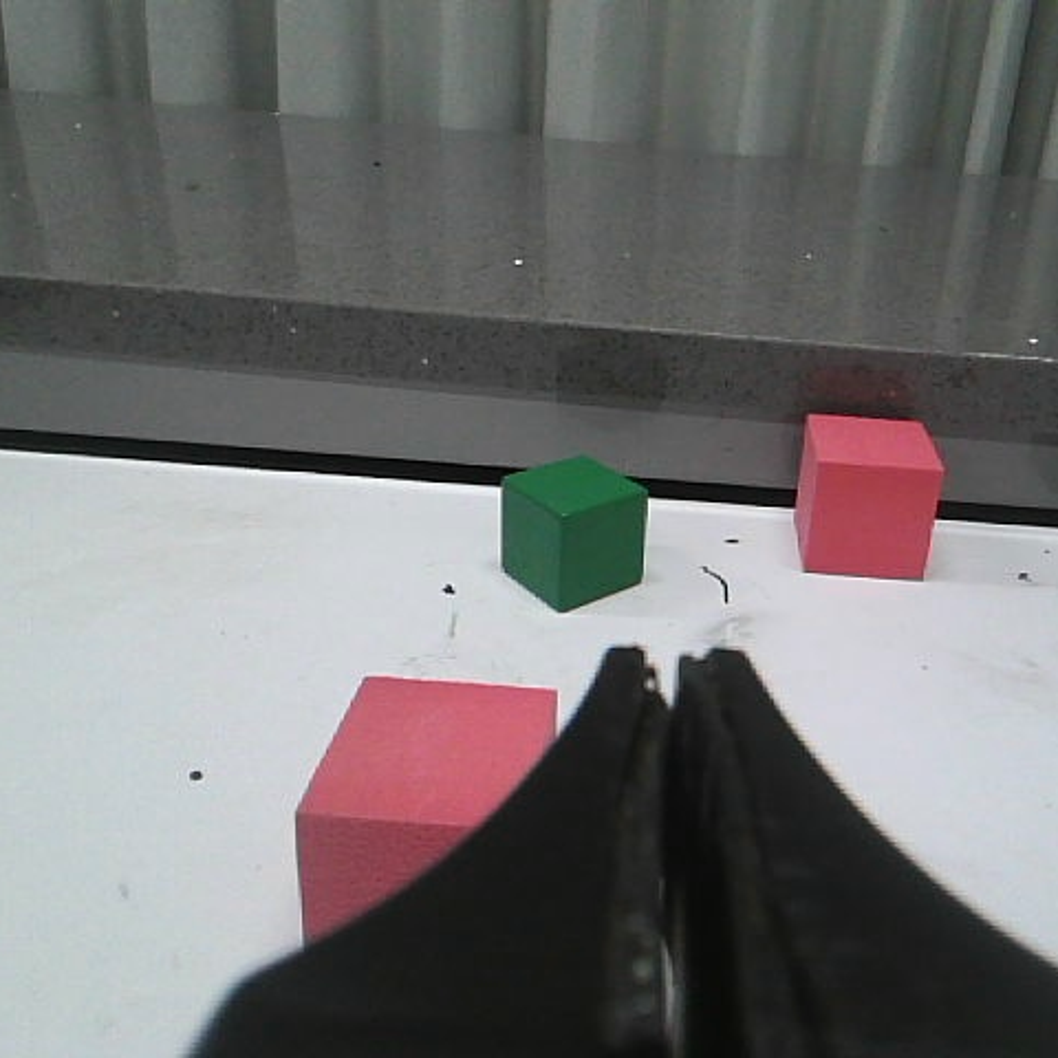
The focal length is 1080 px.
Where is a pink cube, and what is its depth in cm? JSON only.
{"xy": [873, 472], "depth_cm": 50.3}
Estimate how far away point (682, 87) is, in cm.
114.7
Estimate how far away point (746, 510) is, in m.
0.584
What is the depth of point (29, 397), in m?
0.585
